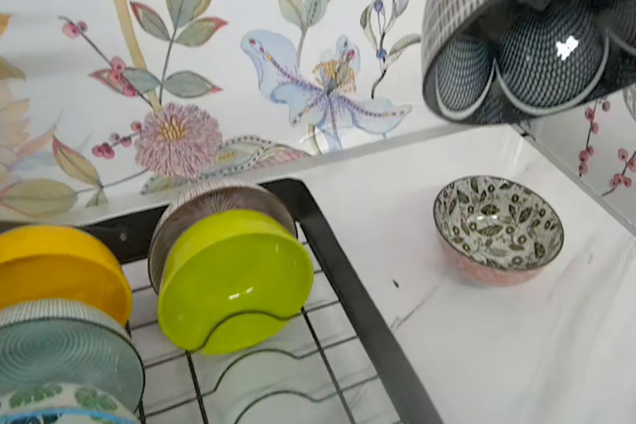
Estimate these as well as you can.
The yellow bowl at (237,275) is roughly 113 millimeters across.
